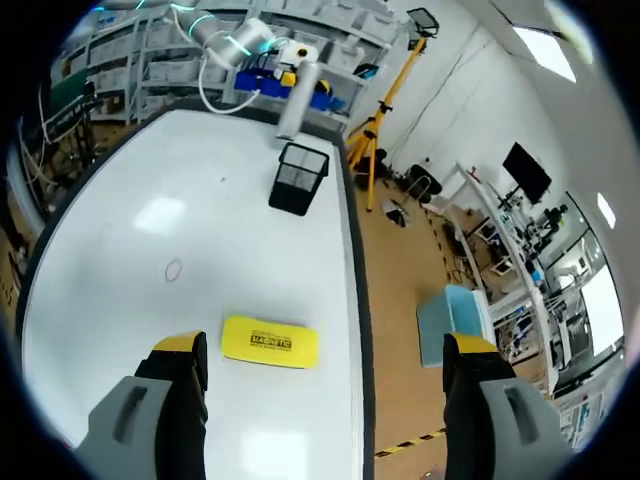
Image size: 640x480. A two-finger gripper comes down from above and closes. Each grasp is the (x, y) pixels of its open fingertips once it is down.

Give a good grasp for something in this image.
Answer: [[275, 162], [325, 178]]

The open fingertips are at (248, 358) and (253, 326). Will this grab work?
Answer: No

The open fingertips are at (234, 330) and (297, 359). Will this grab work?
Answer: No

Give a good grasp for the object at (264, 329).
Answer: [[267, 374], [271, 319]]

